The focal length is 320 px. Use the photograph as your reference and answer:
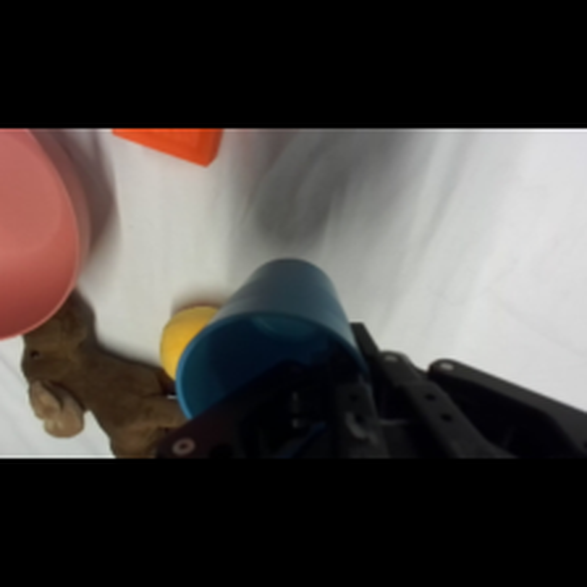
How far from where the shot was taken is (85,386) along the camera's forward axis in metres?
0.26

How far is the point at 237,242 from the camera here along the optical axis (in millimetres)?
261

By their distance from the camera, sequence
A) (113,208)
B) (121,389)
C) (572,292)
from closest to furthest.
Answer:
1. (113,208)
2. (121,389)
3. (572,292)

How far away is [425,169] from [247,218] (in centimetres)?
14.6

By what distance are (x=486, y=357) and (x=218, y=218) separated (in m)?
0.30

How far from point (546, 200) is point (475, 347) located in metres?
0.15

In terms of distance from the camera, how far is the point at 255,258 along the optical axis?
26.8 cm

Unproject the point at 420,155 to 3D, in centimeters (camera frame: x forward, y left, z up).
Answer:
(24.4, -9.7, 11.0)

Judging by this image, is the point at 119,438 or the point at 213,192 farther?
the point at 119,438

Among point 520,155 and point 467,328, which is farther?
point 467,328

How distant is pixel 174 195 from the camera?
241 millimetres

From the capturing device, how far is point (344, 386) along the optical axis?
93mm

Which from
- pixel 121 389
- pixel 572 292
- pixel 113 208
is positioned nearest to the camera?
pixel 113 208

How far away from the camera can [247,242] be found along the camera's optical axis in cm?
26.2

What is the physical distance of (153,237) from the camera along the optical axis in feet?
0.83

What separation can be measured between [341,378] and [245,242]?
185mm

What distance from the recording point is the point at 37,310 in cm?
21.7

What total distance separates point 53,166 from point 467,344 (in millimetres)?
366

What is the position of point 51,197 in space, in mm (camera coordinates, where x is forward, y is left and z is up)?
(236, 181, 74)

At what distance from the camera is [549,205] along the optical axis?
0.27m

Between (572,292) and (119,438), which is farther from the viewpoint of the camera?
(572,292)

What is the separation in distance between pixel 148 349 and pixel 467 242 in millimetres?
307

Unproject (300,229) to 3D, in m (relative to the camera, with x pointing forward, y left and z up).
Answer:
(0.261, -0.004, 0.056)
